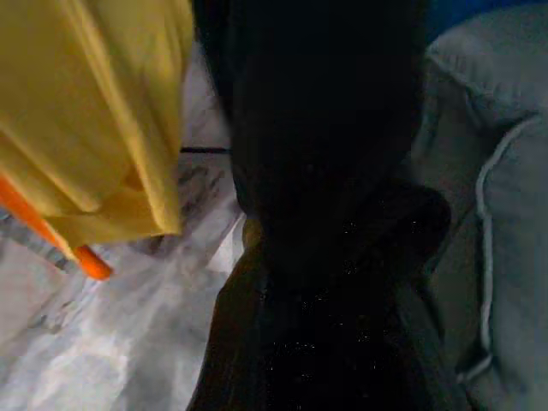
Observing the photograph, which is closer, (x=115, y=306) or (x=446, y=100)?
(x=446, y=100)

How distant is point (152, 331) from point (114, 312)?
108 mm

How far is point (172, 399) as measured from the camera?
675 mm

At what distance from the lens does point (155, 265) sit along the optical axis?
845mm

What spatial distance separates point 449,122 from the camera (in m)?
0.384

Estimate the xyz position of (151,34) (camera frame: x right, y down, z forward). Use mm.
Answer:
(-168, -229, 476)

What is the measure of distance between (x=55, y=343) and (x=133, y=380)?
20.5 cm

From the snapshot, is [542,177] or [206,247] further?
[206,247]

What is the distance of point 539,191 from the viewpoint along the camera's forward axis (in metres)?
0.258

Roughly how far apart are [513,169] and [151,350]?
0.724 metres

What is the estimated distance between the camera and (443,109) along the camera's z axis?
0.396 m

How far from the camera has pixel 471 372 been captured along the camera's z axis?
26.9 cm

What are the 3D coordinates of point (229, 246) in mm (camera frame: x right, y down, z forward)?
(-112, 111, 861)

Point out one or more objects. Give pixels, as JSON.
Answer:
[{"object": "dark mass", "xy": [326, 172]}]

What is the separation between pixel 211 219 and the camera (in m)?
0.911

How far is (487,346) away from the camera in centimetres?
25.5

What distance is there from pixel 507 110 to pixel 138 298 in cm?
77.7

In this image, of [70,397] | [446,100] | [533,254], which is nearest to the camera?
[533,254]
